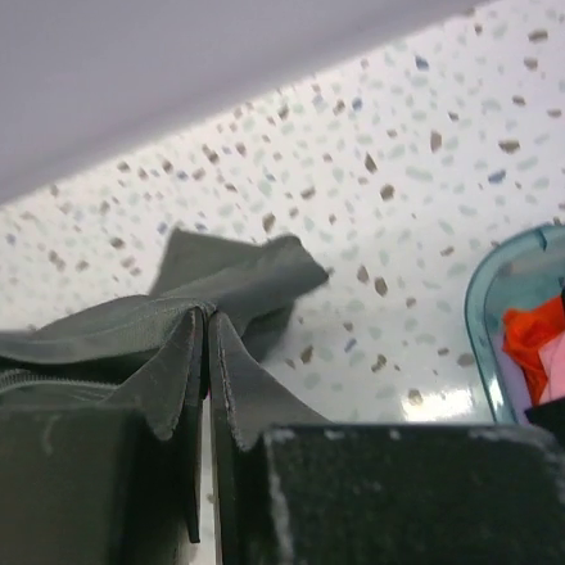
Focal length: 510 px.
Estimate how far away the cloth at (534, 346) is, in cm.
42.4
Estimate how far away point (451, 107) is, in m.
0.576
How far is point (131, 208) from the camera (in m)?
0.714
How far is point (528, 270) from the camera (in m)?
0.431
